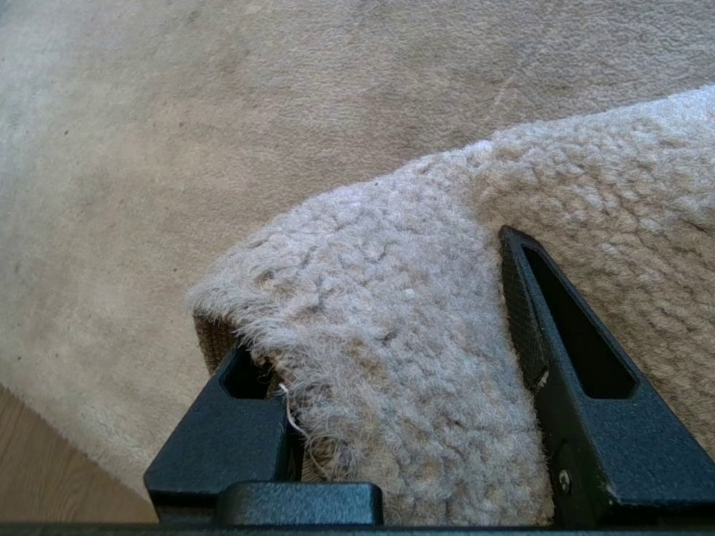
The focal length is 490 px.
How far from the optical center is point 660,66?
1.125 feet

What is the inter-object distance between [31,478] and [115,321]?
0.22m

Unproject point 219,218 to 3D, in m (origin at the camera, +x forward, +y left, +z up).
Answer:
(0.546, 0.155, 0.056)

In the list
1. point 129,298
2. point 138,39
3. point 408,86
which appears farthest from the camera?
point 138,39

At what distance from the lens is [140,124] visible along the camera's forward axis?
689 mm

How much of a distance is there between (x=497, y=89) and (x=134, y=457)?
51.0cm

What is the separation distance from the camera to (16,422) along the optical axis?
2.108 feet

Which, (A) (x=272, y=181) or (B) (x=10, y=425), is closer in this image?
(A) (x=272, y=181)

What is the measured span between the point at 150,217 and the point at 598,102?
0.51 m

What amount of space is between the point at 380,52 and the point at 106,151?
45.3 centimetres

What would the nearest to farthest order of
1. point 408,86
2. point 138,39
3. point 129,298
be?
point 408,86, point 129,298, point 138,39

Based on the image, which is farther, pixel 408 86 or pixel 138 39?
pixel 138 39

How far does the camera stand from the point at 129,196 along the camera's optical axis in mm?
653

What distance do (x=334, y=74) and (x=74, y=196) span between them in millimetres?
460

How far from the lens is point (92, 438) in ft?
1.82

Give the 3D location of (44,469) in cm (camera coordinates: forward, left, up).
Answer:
(58.4, 38.0, -24.5)

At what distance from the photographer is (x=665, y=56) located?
13.52 inches

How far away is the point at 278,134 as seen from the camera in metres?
0.54

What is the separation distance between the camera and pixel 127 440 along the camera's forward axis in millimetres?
522

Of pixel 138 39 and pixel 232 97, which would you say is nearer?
pixel 232 97

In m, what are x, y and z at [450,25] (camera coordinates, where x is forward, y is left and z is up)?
(0.457, -0.089, 0.231)

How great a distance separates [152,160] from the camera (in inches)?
25.54

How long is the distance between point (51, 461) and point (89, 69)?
2.044 feet
